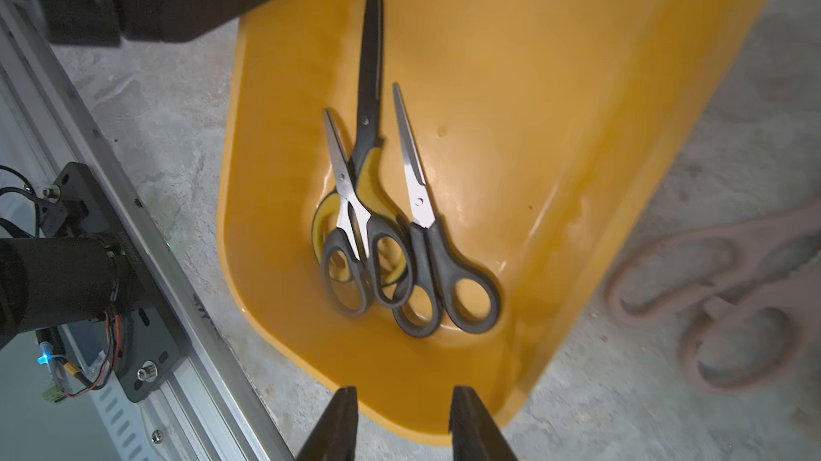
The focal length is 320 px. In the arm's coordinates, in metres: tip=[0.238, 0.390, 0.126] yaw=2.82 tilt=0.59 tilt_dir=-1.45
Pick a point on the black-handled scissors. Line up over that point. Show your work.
Black-handled scissors: at (440, 267)
Going straight down, the gripper lands at: (453, 318)
Gap right in the picture ≈ -0.007 m
Gap up in the picture ≈ 0.026 m
Picture right, in the arm's axes = (cos(yaw), sin(yaw)) = (cos(2.82), sin(2.82)) = (-0.949, 0.316)
Picture up, in the arm's axes = (-sin(yaw), cos(yaw)) = (-0.316, -0.949)
Move = gap right * picture right + gap up * picture up = -0.007 * (-0.949, 0.316) + 0.026 * (-0.316, -0.949) = (-0.002, -0.027) m
New position = tip + move = (0.238, 0.390) + (-0.002, -0.027) = (0.236, 0.363) m
Length of the move = sqrt((-0.002)^2 + (-0.027)^2) = 0.027 m
Lined up before the move (within 0.02 m)? 0.027 >= 0.02, so no
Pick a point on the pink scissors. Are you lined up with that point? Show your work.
Pink scissors: at (760, 240)
Going straight down, the gripper lands at: (453, 318)
Gap right in the picture ≈ 0.150 m
Gap up in the picture ≈ 0.043 m
Picture right, in the arm's axes = (cos(yaw), sin(yaw)) = (cos(2.82), sin(2.82)) = (-0.949, 0.316)
Picture up, in the arm's axes = (-sin(yaw), cos(yaw)) = (-0.316, -0.949)
Move = gap right * picture right + gap up * picture up = 0.150 * (-0.949, 0.316) + 0.043 * (-0.316, -0.949) = (-0.156, 0.007) m
New position = tip + move = (0.238, 0.390) + (-0.156, 0.007) = (0.082, 0.397) m
Length of the move = sqrt((-0.156)^2 + 0.007^2) = 0.156 m
Lined up (within 0.02 m)? 0.156 >= 0.02, so no
